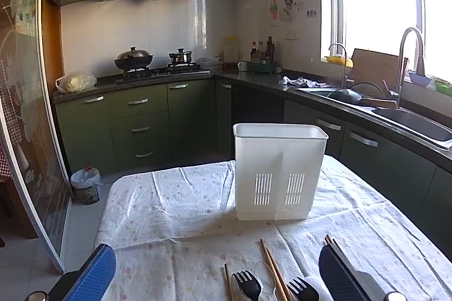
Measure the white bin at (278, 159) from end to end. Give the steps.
Actual span ≈ 16.3 cm
Endpoints: (280, 124), (280, 219)
Span in the image = 219 - 124 = 95 px
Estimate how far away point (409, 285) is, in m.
0.263
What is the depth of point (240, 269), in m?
0.334
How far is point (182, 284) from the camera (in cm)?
31.1
